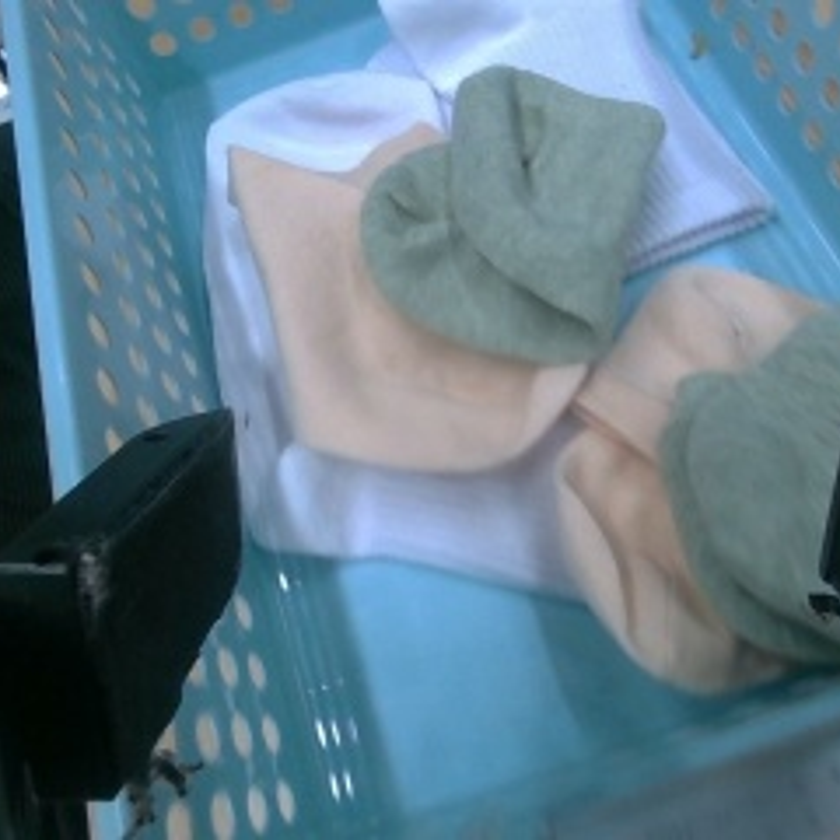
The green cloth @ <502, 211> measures 7.0 centimetres across.
